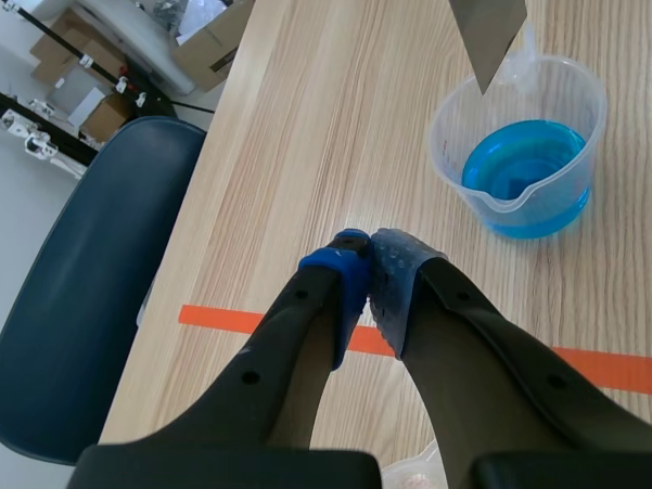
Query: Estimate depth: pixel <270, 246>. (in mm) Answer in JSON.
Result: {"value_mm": 419}
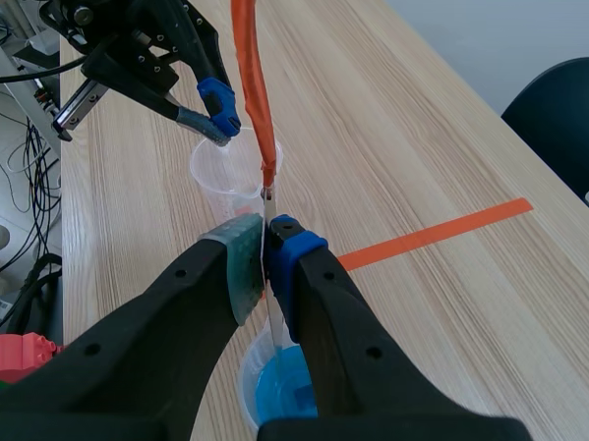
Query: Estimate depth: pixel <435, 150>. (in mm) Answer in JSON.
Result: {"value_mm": 512}
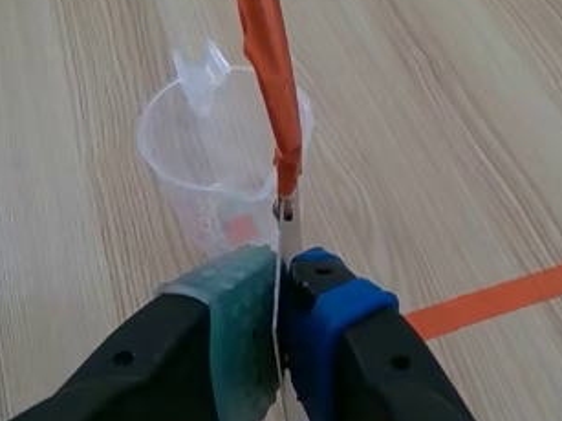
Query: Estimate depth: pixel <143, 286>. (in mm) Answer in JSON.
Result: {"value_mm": 449}
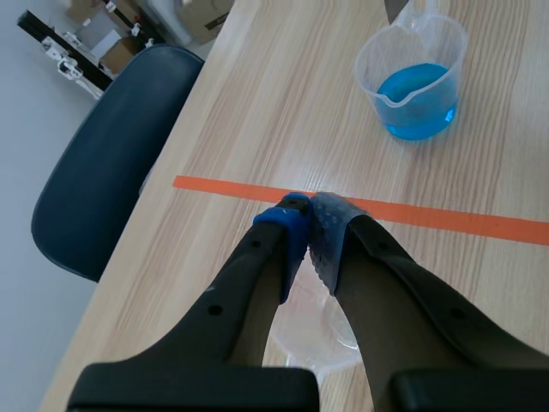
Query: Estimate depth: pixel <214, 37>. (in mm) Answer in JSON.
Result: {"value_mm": 2146}
